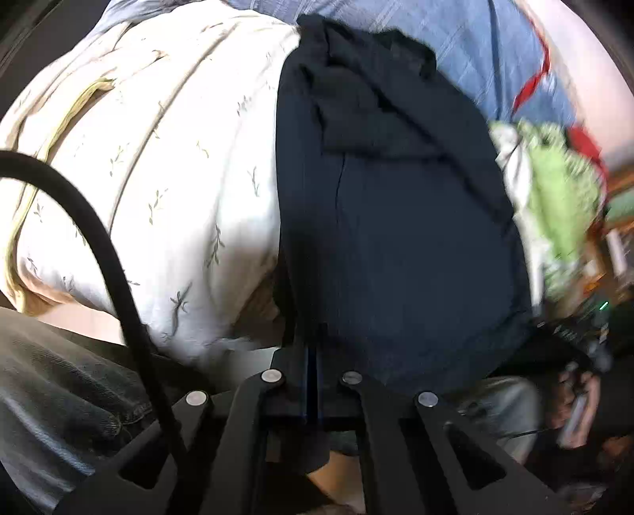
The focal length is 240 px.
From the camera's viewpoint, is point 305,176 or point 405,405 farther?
point 305,176

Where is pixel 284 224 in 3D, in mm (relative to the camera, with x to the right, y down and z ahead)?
(-18, -27, 153)

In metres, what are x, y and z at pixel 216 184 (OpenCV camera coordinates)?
(-0.066, -0.057, 0.153)

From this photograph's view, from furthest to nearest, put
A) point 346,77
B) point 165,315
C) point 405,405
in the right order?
point 346,77 → point 165,315 → point 405,405

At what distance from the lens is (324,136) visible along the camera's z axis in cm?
18.6

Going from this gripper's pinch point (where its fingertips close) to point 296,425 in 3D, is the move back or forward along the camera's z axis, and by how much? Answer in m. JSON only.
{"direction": "back", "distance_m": 0.068}

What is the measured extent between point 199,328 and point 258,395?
13.1 centimetres

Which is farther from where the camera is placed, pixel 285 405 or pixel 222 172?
pixel 222 172

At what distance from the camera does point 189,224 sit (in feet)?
0.47

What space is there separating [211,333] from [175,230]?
0.09 m

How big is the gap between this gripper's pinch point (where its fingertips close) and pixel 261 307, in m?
0.06

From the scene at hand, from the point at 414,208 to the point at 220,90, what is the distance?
211 mm

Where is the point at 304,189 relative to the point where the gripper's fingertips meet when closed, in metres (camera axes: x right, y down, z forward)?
(-0.006, -0.088, 0.033)

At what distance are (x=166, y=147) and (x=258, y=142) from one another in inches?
2.85

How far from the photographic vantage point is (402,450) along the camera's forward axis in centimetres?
4.5

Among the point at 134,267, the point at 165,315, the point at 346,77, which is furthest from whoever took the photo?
the point at 346,77

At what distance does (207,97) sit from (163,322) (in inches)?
7.45

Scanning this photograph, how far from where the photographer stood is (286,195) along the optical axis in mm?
156

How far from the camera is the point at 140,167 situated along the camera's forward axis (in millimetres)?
129

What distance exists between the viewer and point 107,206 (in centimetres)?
11.8

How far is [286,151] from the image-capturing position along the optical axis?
0.16 m

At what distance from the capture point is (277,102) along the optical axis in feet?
0.56

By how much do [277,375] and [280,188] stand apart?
0.394ft

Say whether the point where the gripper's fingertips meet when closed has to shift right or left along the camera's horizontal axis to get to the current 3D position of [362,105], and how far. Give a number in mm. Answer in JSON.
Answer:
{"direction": "right", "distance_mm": 54}

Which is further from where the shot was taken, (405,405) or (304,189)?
(304,189)

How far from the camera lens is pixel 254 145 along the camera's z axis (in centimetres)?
17.0

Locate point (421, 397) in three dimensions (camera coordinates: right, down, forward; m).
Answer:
(0.034, 0.041, 0.064)
